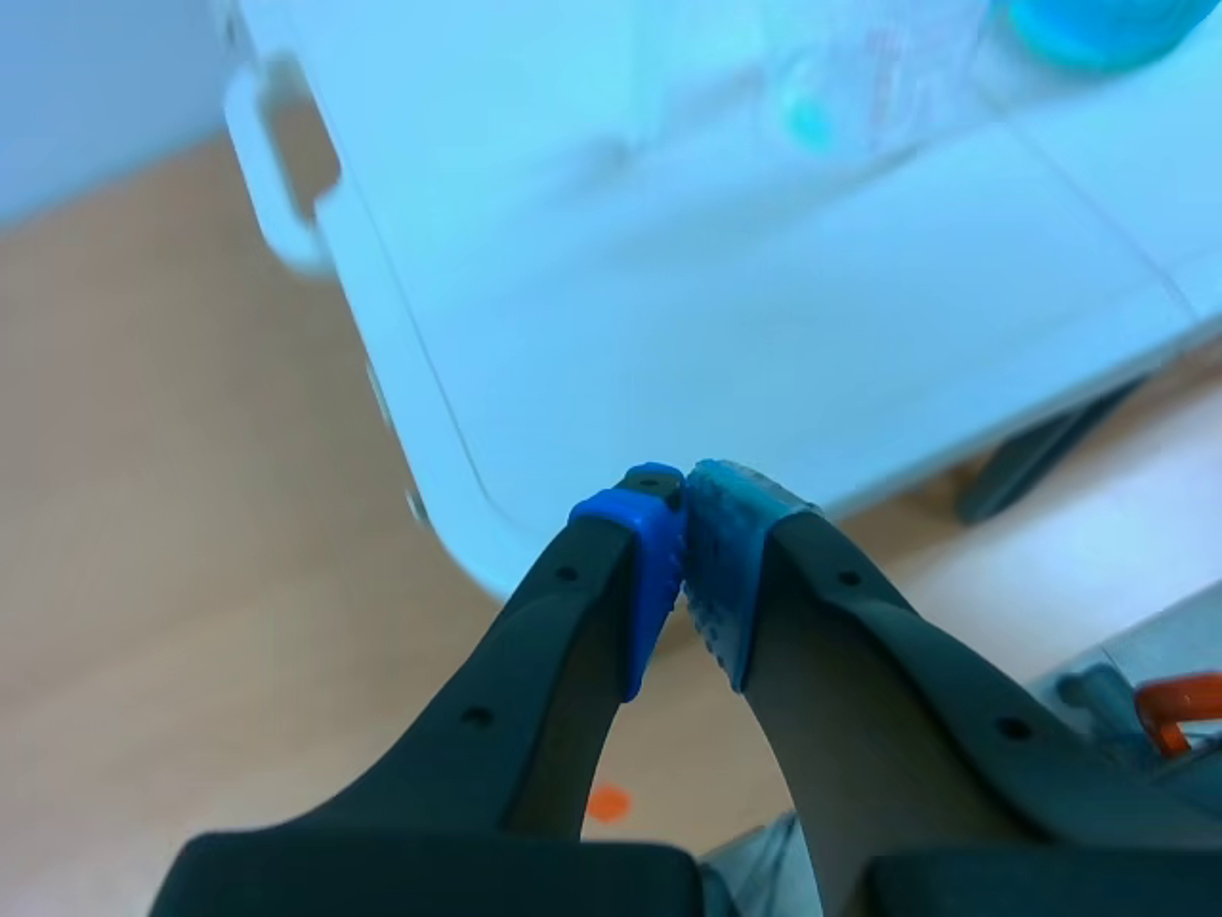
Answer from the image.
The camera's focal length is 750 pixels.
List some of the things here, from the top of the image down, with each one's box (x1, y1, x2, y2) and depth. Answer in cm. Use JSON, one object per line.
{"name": "clear plastic cup", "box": [758, 0, 991, 159], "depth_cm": 32.6}
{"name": "orange object", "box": [1134, 672, 1222, 757], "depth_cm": 44.0}
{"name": "orange object", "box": [586, 785, 632, 823], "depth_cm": 43.6}

